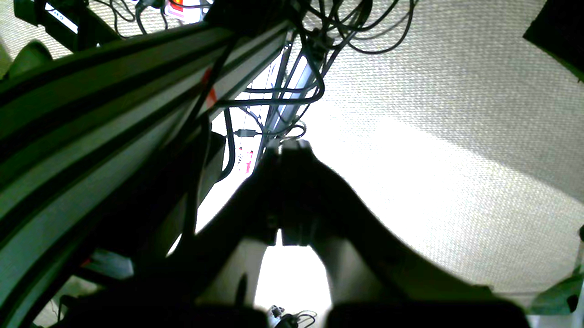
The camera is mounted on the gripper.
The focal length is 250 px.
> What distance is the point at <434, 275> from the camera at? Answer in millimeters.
Roughly 53 millimeters from the viewpoint.
